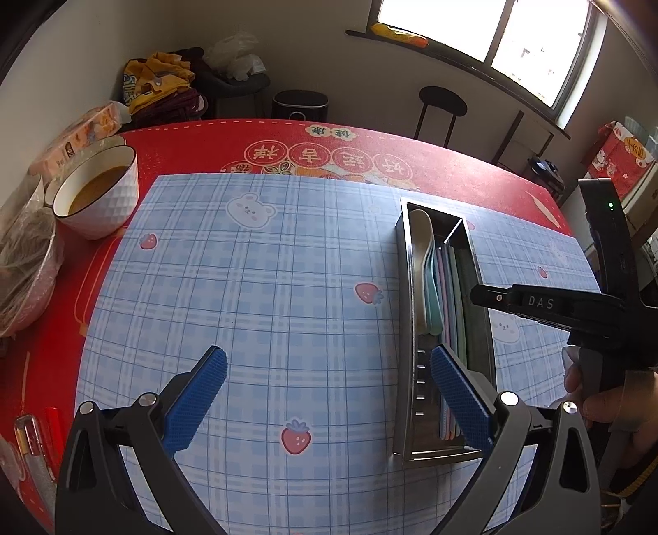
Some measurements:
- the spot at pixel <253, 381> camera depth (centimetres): 19.8
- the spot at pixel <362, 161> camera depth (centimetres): 39.8
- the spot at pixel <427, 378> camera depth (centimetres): 21.9
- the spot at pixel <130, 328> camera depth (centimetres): 19.8
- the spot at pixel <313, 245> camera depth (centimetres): 28.5
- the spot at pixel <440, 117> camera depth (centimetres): 99.9
